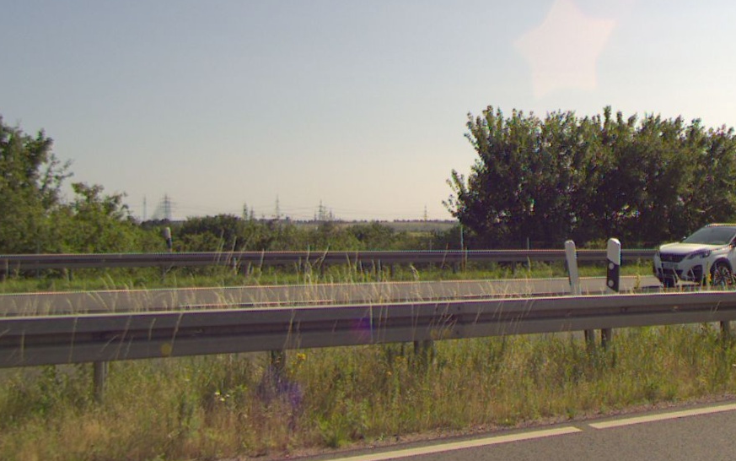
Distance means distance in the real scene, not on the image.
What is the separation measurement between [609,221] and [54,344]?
30496 mm

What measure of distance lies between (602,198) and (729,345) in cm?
2319

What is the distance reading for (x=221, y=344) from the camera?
6071 millimetres

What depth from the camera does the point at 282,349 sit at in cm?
667

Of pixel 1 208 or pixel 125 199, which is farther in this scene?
pixel 125 199

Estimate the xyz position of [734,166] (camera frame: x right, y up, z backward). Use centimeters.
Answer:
(1456, 243, -3163)

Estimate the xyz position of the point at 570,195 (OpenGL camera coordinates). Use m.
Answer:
(7.81, 1.30, -31.19)

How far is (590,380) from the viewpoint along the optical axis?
7128 mm

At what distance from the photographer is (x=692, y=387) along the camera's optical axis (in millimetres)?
7354

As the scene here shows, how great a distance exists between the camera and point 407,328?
265 inches

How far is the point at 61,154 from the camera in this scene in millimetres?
23768

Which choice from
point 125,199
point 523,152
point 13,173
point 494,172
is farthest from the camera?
point 523,152

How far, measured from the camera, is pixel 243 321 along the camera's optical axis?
245 inches

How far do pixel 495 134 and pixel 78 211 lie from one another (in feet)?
43.2

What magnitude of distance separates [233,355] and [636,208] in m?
26.9

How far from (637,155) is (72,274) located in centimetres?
2003

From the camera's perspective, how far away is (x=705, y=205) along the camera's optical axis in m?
32.5

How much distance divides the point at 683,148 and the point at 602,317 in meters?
25.3

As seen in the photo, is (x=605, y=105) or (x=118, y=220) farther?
(x=605, y=105)

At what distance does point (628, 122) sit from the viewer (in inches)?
1282

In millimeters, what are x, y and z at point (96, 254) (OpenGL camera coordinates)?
(-6017, -500, -19350)

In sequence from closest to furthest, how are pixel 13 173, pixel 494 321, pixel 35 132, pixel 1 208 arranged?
pixel 494 321
pixel 1 208
pixel 13 173
pixel 35 132
